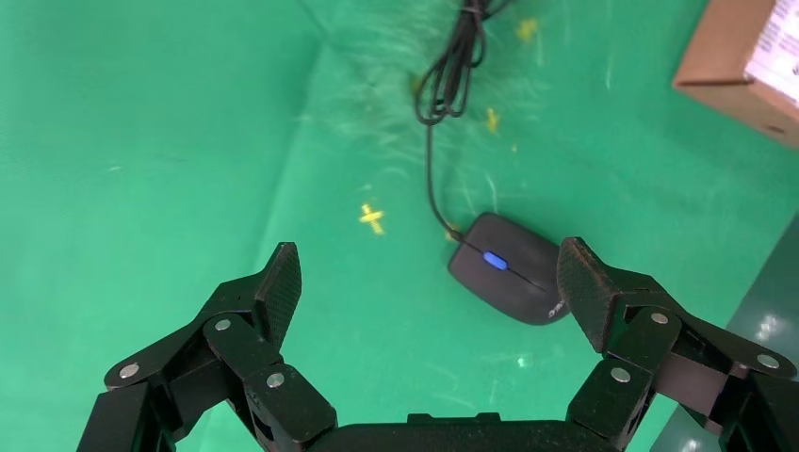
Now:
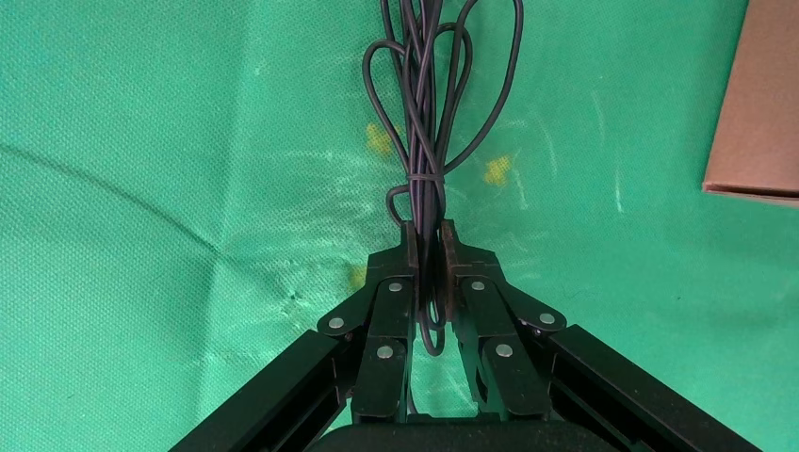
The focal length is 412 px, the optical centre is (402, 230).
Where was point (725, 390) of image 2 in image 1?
[656, 257]
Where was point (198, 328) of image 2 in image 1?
[303, 91]
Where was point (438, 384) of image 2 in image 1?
[454, 185]
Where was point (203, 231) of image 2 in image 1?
[322, 17]
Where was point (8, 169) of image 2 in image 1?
out of view
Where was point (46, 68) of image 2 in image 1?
out of view
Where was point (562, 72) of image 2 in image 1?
out of view
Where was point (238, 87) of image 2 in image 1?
out of view
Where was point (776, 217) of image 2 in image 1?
[722, 125]
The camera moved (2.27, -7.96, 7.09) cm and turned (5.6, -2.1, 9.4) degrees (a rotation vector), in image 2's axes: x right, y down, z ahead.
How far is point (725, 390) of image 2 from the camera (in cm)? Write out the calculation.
In image 1: (656, 257)
Lens distortion: small
With the camera's turn undone = (656, 257) rotated by (-5.6, 2.1, -9.4) degrees = (683, 254)
Shift in y = 254 - 390 = -136 px
Pixels from centre = 254 - 230 = 24 px
Depth = (focal length * move down - pixels from centre * move ahead) / shift = (412 * (-7.96) - 24 * 7.09) / (-136) = (-3279.52 - 170.16) / (-136) = -3449.68 / (-136) = 25.4 cm
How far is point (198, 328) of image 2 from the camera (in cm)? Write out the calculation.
In image 1: (303, 91)
Lens distortion: small
With the camera's turn undone = (303, 91) rotated by (-5.6, 2.1, -9.4) degrees = (304, 151)
Shift in y = 151 - 328 = -177 px
Pixels from centre = 151 - 230 = -79 px
Depth = (focal length * move down - pixels from centre * move ahead) / shift = (412 * (-7.96) - (-79) * 7.09) / (-177) = (-3279.52 - (-560.11)) / (-177) = -2719.41 / (-177) = 15.4 cm
